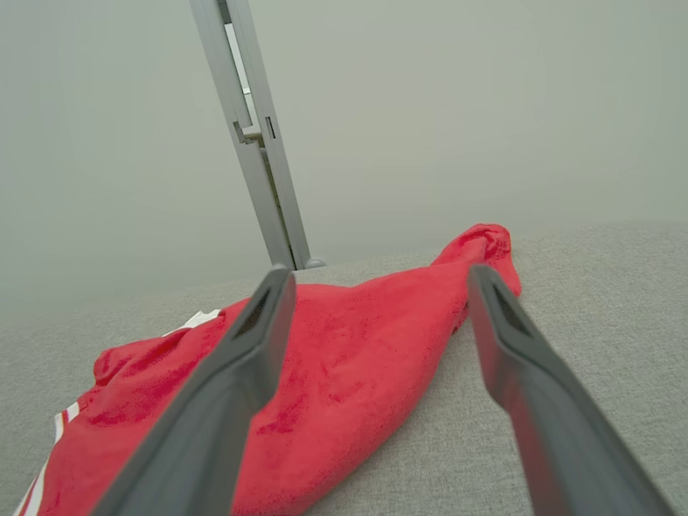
Query: From the camera's point of view, is the garment near (330,370) or the spot at pixel (8,311) farther away?
Result: the spot at pixel (8,311)
Query: In terms of depth, which comes first from the camera: the spot at pixel (154,283) or the spot at pixel (589,62)?
Result: the spot at pixel (589,62)
Query: What is the distance between the camera and the spot at pixel (394,481)? (in cm)
Result: 23.7 cm
Query: What's the camera's distance to the spot at pixel (638,315)? (in cm)
Result: 31.5 cm
Query: camera to the spot at pixel (45,282) longer than camera to the spot at pixel (191,174)? True or false?
Result: true
Query: So how far is the garment near (330,370) from the spot at pixel (191,174)? (in cm)
Result: 57.6 cm
Query: Give the 3D distance separating the spot at pixel (589,62) and the spot at pixel (8,311). (in cm)
Result: 116.0 cm
Query: Please compute the straight-line distance between the spot at pixel (394,481) and the spot at pixel (45,282). (in cm)
Result: 87.8 cm
